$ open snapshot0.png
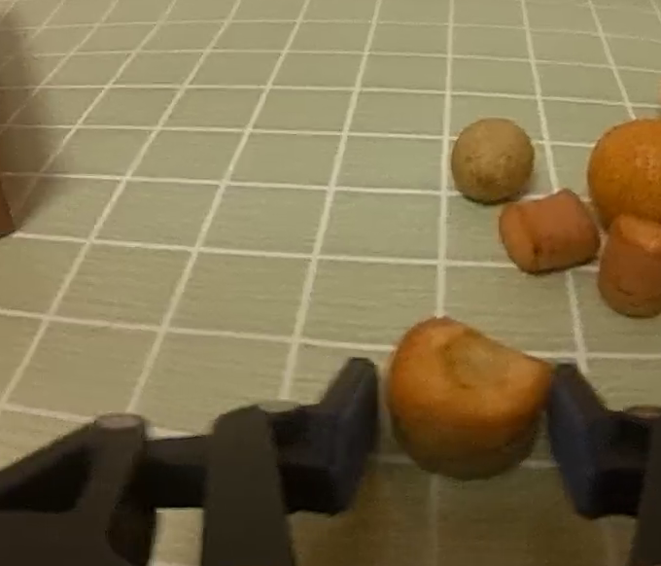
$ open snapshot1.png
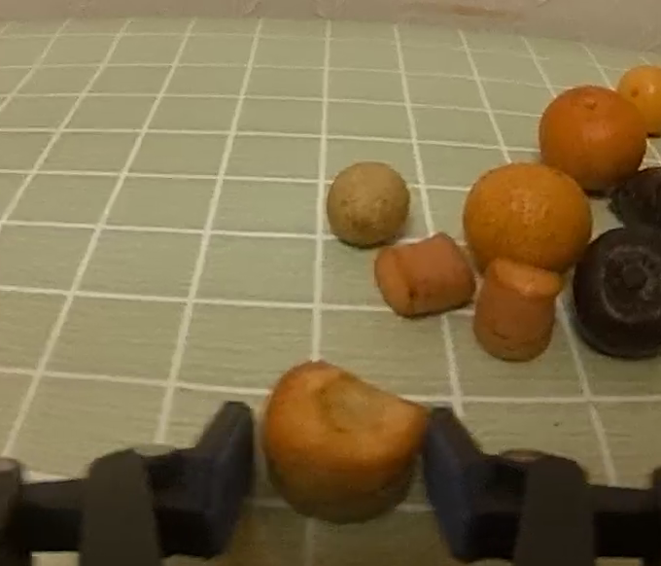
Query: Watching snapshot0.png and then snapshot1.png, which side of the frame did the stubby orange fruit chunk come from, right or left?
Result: Right.
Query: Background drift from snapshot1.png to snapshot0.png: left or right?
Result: Right.
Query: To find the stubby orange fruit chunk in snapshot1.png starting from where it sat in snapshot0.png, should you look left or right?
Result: Left.
